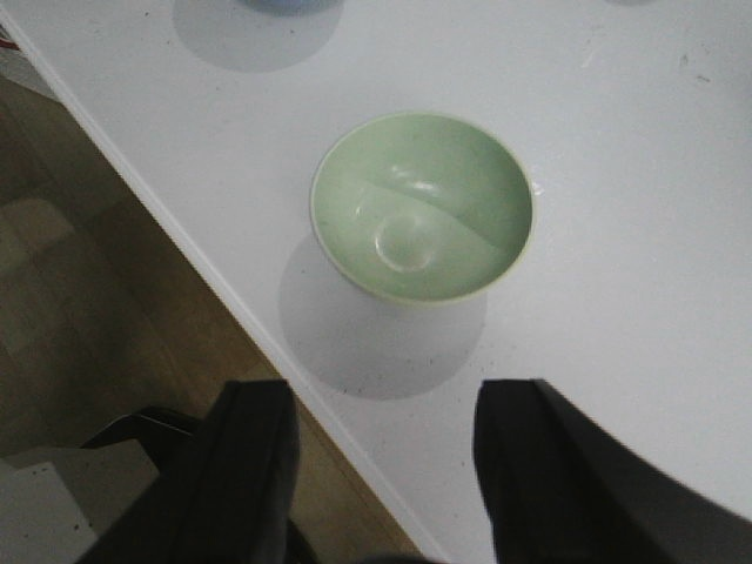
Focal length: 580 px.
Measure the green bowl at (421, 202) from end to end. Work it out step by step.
Actual size ≈ 12.9 cm
Edges: (311, 207), (531, 207)
Size in the image = 531 − 311 = 220 px
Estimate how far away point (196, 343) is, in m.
1.188
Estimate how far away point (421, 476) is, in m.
0.342
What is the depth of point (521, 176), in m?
0.349
